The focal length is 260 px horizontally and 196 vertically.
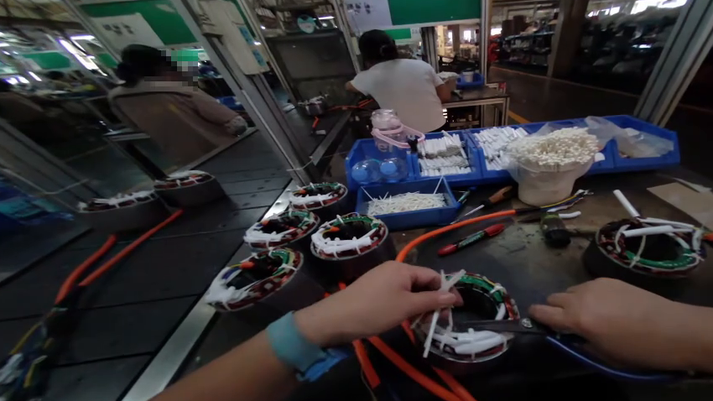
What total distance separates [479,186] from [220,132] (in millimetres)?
1532

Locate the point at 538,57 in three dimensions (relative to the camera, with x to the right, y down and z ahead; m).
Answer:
(3.832, -4.164, 4.796)

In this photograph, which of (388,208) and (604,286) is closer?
(604,286)

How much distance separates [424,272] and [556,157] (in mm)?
368

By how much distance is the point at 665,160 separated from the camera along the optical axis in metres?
0.44

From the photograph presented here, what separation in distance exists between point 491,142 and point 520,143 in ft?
0.62

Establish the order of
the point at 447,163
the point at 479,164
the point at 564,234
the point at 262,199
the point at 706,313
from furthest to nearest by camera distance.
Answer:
the point at 262,199, the point at 447,163, the point at 479,164, the point at 564,234, the point at 706,313

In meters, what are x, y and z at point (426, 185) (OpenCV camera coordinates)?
(0.158, -0.047, 0.590)

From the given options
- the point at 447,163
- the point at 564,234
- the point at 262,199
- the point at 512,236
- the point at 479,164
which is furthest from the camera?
the point at 262,199

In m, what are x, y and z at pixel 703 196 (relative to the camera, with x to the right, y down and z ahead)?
(0.699, -0.011, 0.354)

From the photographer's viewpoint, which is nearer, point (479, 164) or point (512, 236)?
point (512, 236)

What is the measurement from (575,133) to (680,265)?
29.4 cm

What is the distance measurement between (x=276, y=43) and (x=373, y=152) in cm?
184.5

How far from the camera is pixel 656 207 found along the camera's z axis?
1.207ft

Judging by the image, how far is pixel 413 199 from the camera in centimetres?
57.9

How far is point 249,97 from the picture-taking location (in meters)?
0.62

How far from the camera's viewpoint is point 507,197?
51.9 centimetres

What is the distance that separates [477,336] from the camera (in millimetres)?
224

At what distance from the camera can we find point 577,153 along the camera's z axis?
1.182ft

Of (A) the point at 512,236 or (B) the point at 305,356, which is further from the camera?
(A) the point at 512,236

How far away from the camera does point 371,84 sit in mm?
1365

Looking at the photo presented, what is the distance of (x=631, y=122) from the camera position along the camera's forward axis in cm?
53.7

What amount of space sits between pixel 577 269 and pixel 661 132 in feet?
1.81
